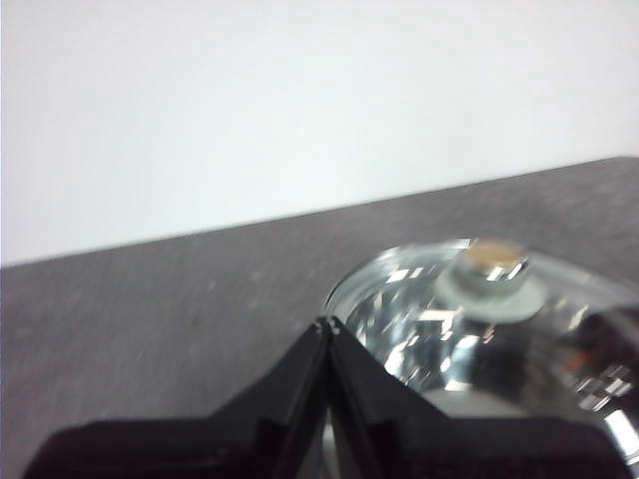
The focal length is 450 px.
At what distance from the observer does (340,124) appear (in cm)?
82.1

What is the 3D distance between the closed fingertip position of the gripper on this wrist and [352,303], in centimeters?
25.0

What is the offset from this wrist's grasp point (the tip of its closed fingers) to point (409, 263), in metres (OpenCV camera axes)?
(0.076, -0.005, 0.281)

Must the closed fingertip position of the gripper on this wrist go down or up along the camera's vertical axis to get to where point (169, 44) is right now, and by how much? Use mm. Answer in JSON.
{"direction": "up", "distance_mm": 315}

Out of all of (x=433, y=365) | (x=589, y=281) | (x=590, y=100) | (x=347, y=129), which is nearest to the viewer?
(x=589, y=281)

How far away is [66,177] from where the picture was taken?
704mm

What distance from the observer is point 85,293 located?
25.36 inches

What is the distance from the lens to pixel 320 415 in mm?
114

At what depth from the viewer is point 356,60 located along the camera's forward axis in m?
0.77

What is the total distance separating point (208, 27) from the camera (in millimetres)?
676

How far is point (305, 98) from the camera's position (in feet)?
2.54

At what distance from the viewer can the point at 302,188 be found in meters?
0.85

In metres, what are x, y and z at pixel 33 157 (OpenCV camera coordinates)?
(-0.436, -0.123, 0.677)

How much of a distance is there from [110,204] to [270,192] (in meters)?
0.27

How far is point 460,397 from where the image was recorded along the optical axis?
42.1 centimetres

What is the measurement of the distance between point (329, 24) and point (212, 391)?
22.87 inches

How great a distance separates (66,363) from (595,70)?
1.09 m

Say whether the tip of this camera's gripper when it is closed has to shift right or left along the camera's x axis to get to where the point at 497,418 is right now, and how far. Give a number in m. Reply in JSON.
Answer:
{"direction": "right", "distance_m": 0.022}

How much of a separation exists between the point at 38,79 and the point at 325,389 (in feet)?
2.32

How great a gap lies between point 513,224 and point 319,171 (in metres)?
0.35

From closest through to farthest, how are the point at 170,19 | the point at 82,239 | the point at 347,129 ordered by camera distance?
the point at 170,19 < the point at 82,239 < the point at 347,129

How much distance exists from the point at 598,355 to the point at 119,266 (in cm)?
64.1

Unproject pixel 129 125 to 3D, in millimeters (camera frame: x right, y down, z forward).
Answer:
(-304, -177, 701)

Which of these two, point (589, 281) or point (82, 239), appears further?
point (82, 239)

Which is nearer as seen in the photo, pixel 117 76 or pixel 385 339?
pixel 385 339

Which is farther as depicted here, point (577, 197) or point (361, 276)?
point (577, 197)

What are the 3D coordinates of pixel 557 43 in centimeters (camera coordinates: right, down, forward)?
(45.5, -38.9, 89.9)
